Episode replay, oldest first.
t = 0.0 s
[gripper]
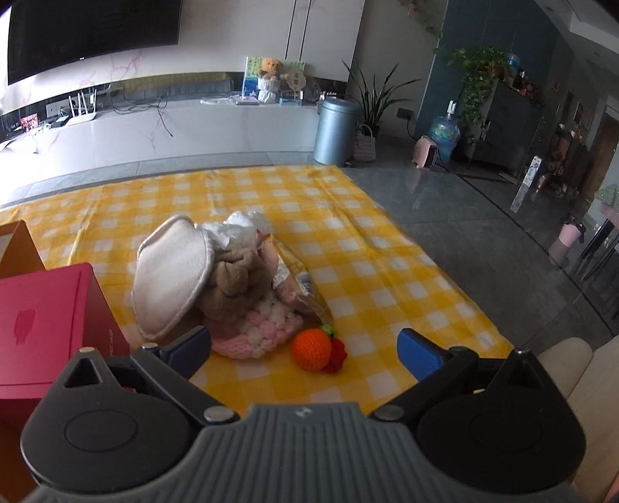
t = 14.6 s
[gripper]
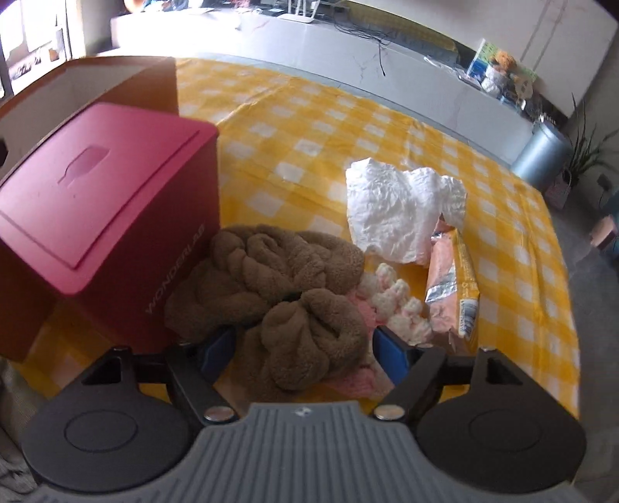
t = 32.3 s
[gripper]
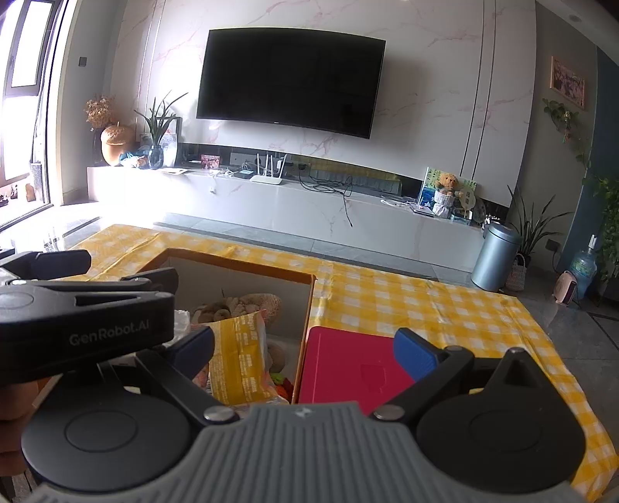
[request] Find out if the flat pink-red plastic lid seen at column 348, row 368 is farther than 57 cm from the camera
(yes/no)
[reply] No
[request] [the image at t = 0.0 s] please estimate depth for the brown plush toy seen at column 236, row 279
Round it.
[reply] 25 cm, roughly.
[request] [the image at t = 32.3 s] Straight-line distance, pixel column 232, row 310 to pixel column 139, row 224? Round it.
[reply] Estimated: 169 cm.
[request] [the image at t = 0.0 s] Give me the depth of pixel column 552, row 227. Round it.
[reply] 184 cm or so.
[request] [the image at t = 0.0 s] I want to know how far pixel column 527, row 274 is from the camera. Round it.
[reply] Looks like 120 cm.
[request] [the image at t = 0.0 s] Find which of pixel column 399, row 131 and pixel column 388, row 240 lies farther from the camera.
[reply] It would be pixel column 399, row 131.
